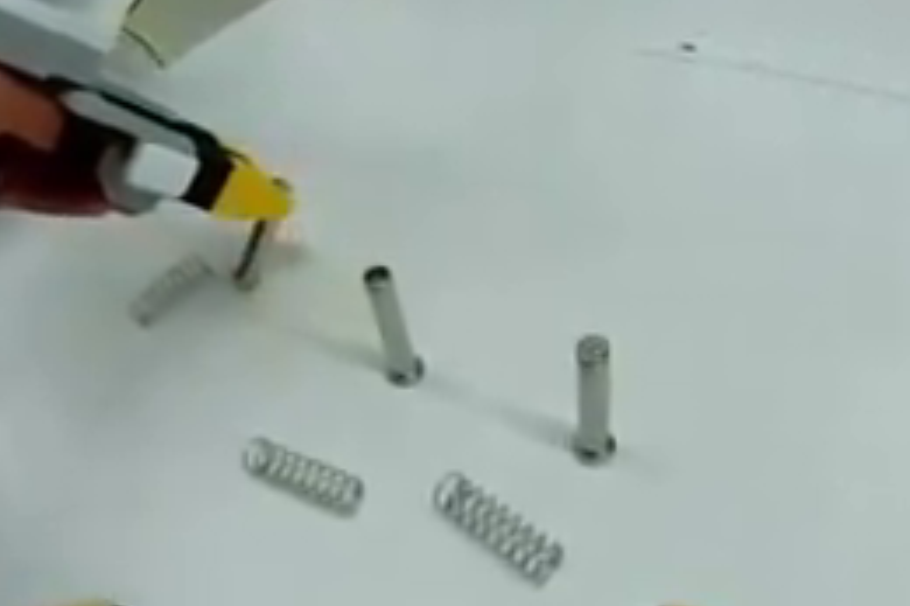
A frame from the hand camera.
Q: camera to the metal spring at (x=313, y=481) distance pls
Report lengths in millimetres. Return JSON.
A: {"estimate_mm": 290}
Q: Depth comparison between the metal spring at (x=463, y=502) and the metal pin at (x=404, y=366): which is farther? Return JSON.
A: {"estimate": "metal pin"}
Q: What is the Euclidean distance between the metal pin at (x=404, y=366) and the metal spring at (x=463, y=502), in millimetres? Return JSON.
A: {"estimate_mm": 73}
